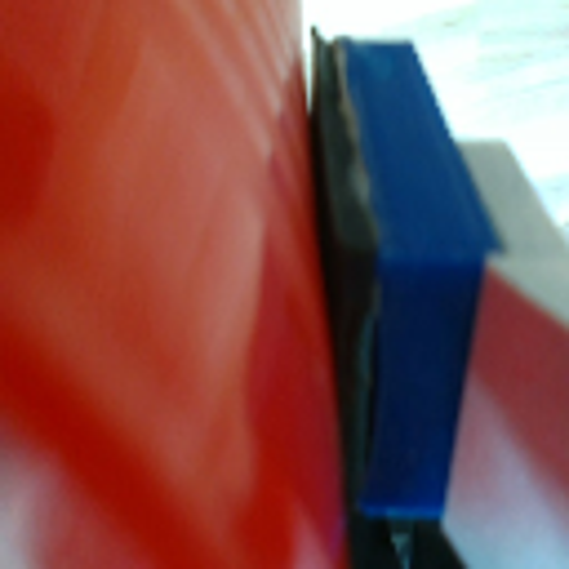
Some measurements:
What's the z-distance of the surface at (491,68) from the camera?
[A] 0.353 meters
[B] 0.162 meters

A

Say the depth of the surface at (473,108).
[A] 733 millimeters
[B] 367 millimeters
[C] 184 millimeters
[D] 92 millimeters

B

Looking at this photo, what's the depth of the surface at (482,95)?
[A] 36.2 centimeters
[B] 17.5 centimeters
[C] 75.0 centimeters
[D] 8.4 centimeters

A

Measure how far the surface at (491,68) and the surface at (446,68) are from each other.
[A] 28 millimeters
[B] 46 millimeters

A

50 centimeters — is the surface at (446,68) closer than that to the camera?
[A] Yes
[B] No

A

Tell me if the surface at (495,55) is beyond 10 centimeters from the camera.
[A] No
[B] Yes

B

